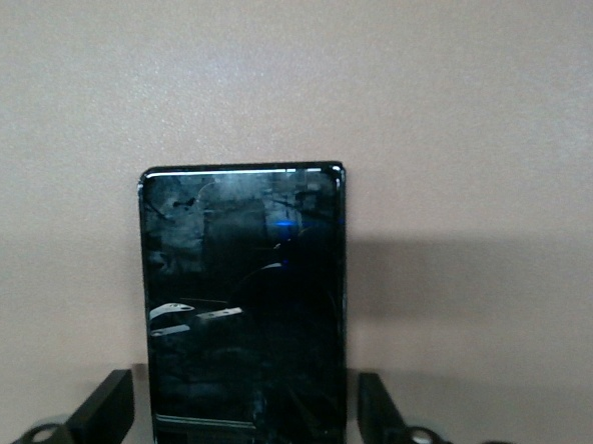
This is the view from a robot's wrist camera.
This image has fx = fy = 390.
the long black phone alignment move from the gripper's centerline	Left 0.00m and up 0.04m.
